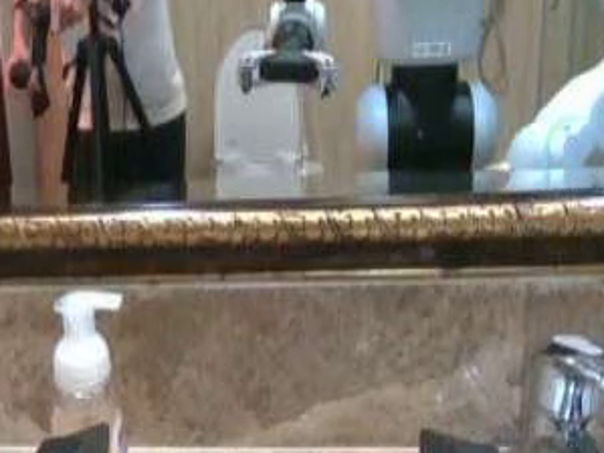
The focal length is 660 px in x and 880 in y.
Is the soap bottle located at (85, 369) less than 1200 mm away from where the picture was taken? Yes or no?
Yes

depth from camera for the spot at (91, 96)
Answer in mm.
1110 mm

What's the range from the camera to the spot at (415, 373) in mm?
604 mm

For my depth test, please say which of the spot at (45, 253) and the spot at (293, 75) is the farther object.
The spot at (293, 75)

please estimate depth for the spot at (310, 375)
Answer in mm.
603 mm

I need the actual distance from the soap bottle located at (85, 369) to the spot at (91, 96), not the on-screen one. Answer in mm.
711 mm

